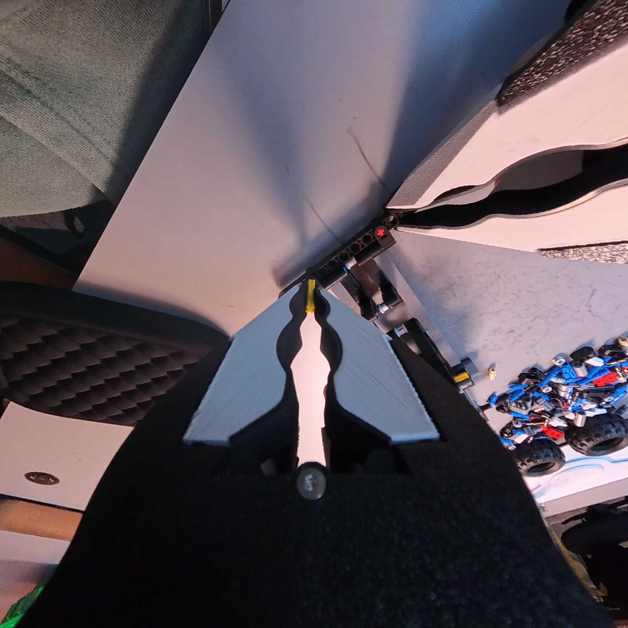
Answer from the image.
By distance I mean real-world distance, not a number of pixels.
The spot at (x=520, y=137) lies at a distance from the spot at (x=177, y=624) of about 13.9 cm.
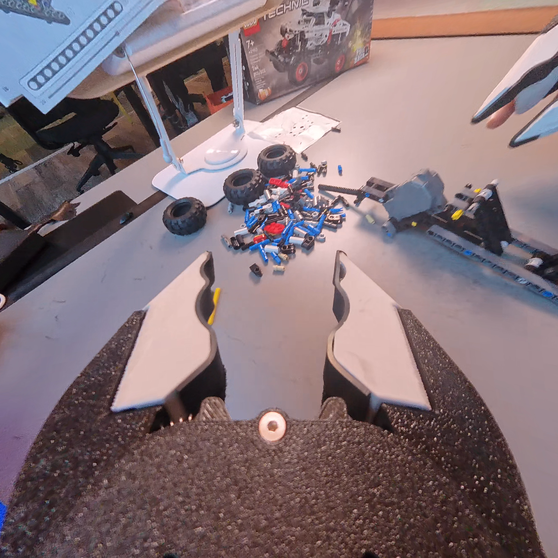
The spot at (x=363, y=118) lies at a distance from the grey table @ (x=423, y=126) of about 9.4 cm.
